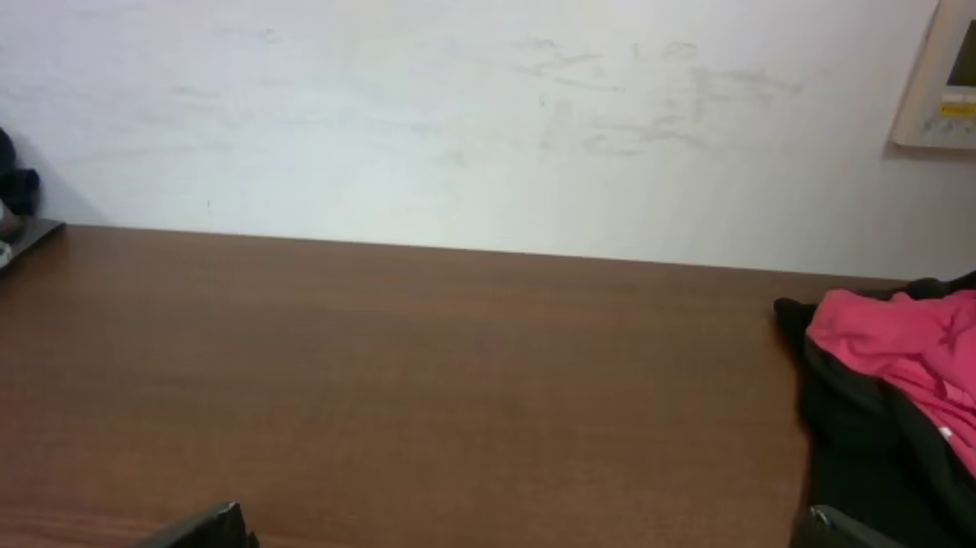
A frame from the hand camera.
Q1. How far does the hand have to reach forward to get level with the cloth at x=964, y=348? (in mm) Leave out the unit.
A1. 272

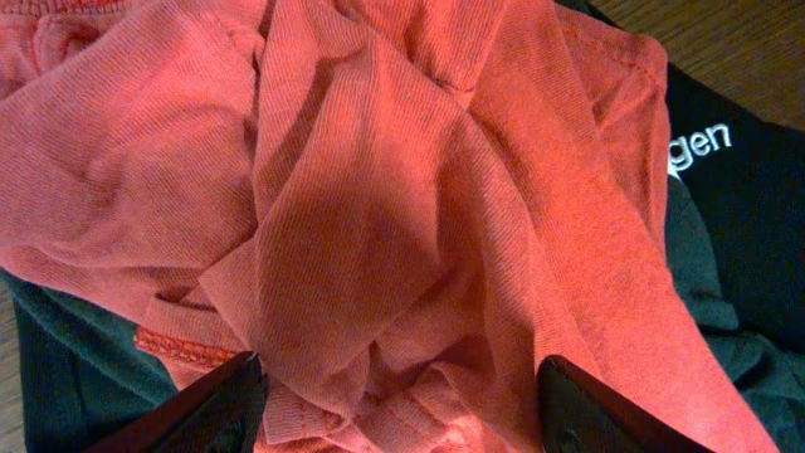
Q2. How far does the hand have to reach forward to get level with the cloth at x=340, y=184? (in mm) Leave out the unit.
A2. 10

